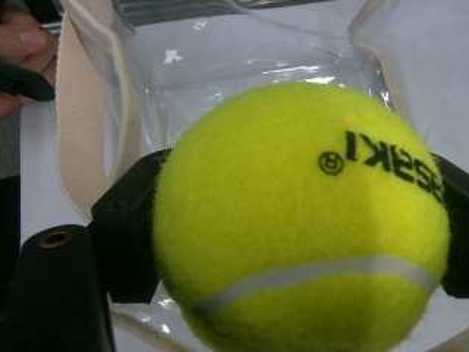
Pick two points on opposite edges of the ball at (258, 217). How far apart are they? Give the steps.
Physical size ~ 6.6 cm
Endpoints: (153, 217), (447, 217)
Size in pixels = 447 - 153 = 294 px
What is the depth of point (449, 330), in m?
0.274
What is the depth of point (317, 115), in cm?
6.7
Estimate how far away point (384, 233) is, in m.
0.059
